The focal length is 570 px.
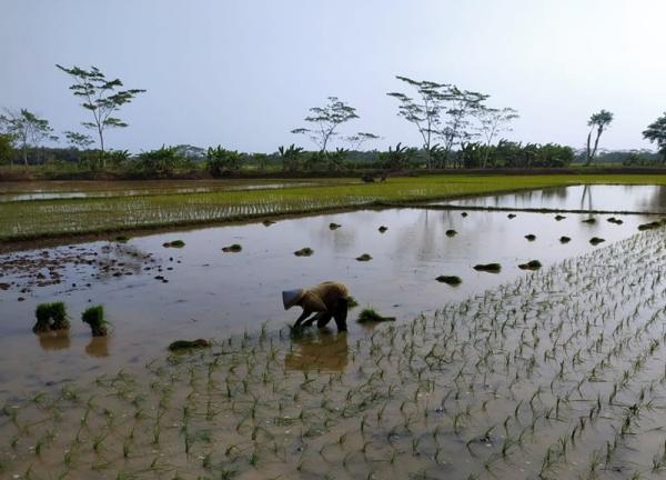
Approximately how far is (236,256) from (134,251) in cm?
213

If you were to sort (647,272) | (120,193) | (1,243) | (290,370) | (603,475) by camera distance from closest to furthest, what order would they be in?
(603,475) → (290,370) → (647,272) → (1,243) → (120,193)

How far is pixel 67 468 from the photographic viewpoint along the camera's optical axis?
133 inches

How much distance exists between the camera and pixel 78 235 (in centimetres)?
1284

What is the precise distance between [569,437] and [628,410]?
73 cm

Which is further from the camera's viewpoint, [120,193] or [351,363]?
[120,193]

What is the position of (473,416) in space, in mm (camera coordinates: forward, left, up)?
(4098, -1011, -1267)

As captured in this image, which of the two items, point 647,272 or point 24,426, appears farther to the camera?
point 647,272

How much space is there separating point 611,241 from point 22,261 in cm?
1208

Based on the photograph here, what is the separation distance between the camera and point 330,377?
486 cm

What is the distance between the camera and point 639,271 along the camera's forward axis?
9.36m

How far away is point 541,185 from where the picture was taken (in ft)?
107

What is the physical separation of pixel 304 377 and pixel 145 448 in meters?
1.55

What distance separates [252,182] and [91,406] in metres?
33.2

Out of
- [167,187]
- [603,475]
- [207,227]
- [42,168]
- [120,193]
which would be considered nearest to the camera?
[603,475]

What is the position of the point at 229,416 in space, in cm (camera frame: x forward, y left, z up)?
(408, 74, -126)

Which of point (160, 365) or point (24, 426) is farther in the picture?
point (160, 365)

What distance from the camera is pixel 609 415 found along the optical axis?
161 inches

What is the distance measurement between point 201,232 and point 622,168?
1692 inches

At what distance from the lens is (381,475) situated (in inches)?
132

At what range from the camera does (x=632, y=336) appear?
5.96 meters

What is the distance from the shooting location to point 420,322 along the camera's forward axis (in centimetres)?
650

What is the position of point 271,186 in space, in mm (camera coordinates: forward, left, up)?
(32219, 3488, 3048)
